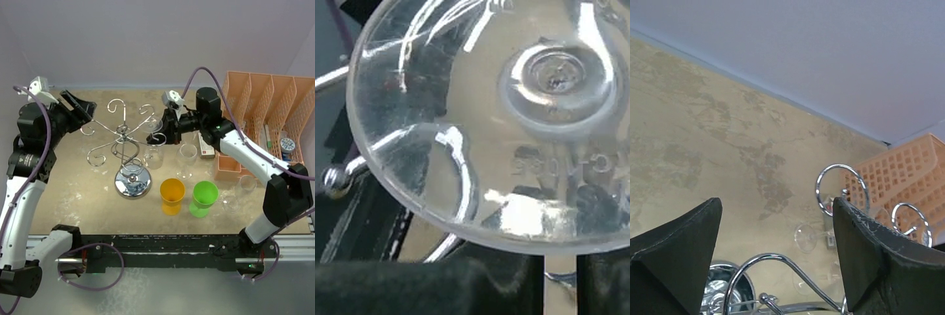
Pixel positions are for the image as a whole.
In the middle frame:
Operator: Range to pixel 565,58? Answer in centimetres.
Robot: 8.4 centimetres.
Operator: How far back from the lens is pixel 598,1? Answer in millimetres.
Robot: 87 millimetres.
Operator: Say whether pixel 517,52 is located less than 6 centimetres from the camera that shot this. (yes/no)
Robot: No.
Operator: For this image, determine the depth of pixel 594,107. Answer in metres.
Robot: 0.078 metres.
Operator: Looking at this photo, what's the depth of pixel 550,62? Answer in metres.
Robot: 0.085 metres.
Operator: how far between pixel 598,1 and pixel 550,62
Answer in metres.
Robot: 0.016 metres.
